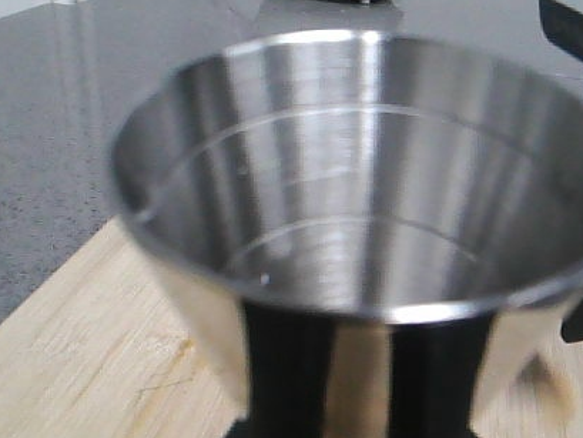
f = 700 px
<question>Pixel (354,405) — depth?
Options: 0.043 m | 0.066 m | 0.158 m | 0.102 m</question>
<answer>0.066 m</answer>
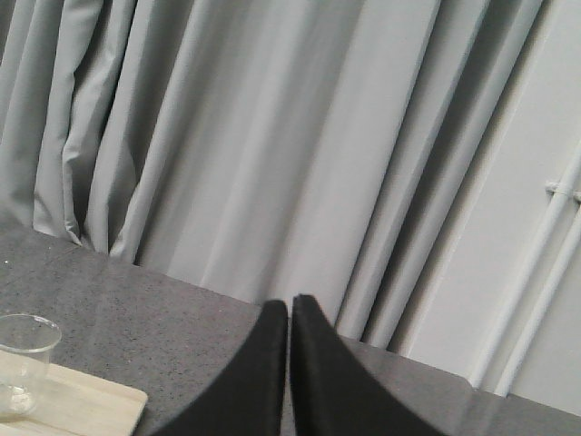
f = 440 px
<question>Pixel (406,99) — depth?
Options: 1.945 m | 0.666 m | 1.139 m | 3.323 m</question>
<answer>0.666 m</answer>
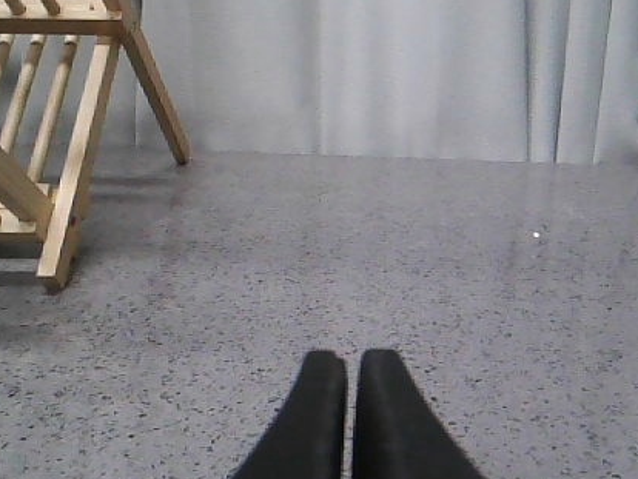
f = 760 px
<question>Pixel (526,399) — depth?
Options: 0.185 m | 0.325 m</question>
<answer>0.325 m</answer>
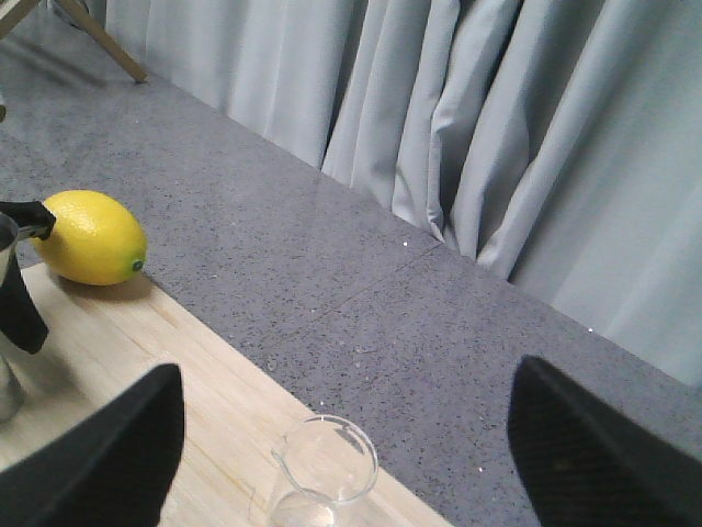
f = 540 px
<question>Pixel (10,369) — depth?
Options: 0.157 m | 0.305 m</question>
<answer>0.305 m</answer>
